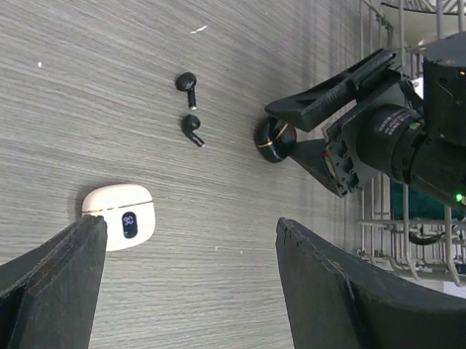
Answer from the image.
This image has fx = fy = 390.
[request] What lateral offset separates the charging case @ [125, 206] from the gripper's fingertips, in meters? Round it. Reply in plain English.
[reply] I need to move sideways to line up with the charging case @ [125, 206], and the move is 0.05 meters left.
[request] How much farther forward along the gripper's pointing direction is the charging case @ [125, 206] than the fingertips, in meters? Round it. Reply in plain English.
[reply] Projected onto the approach axis, the distance from the fingertips to the charging case @ [125, 206] comes to 0.07 meters.
